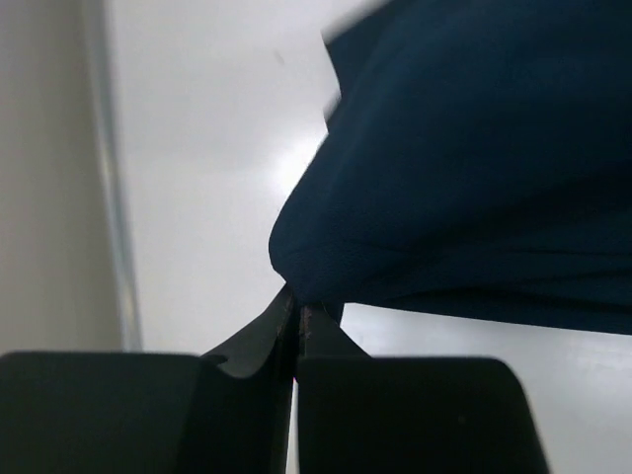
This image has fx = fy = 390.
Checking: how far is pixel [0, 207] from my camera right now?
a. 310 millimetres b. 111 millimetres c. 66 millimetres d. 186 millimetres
a
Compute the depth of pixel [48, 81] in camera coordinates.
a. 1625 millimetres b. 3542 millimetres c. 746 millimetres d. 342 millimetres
d
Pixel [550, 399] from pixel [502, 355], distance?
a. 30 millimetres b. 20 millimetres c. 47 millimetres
c
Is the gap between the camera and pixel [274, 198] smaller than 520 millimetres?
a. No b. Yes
b
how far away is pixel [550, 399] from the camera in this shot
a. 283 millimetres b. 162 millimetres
a
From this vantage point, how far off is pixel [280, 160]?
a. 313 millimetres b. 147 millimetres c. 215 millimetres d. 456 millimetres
a
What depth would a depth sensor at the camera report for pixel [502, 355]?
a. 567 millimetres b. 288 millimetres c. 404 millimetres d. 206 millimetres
b
